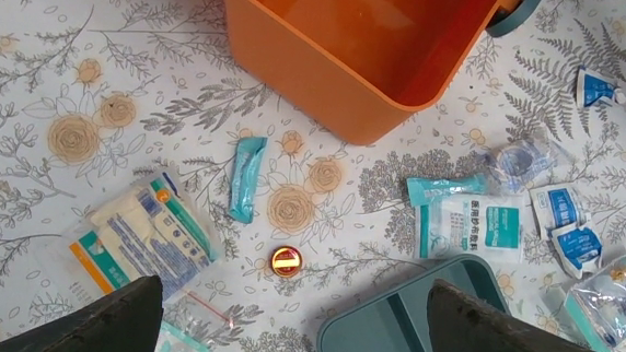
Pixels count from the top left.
In image terms, which way, right or left, should the gripper shift to go from the teal packet at (x=252, y=145) over to the white packet at (x=471, y=222)?
Right.
Trimming a strip off just one side edge, which side, left or right, would you crop to cut out the teal packet at (x=252, y=145) but keep the white packet at (x=471, y=222)?
Left.
Compared with the teal packet at (x=252, y=145), does the white packet at (x=471, y=222) have more room between it and the photo's bottom edge?
No.
